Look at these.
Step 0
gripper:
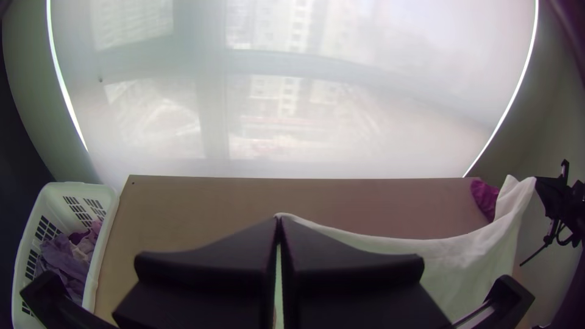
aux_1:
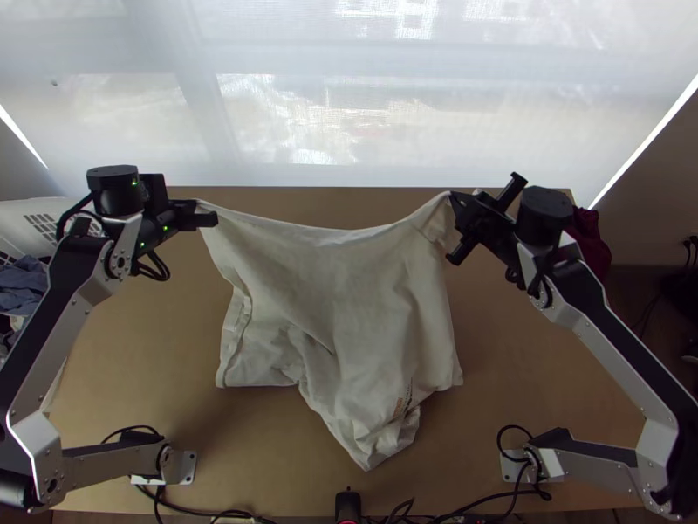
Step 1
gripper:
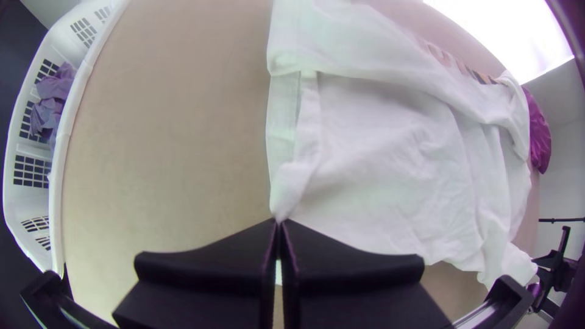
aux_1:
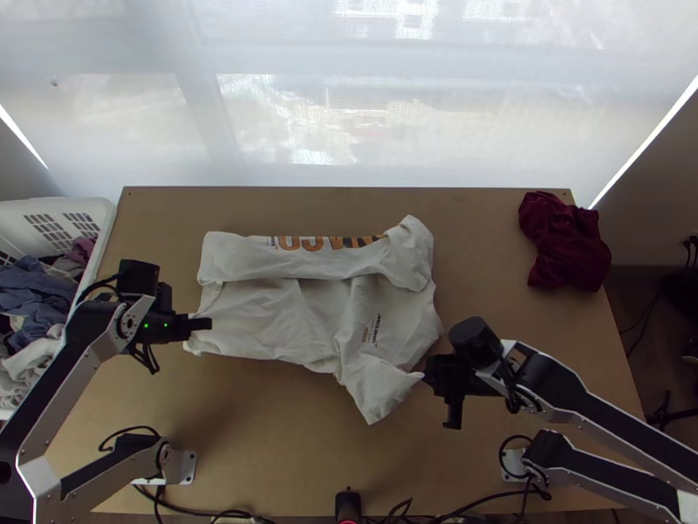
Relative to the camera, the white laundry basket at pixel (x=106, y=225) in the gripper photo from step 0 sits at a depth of 12.4 in.
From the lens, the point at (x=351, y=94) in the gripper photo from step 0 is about 23.1 in away.
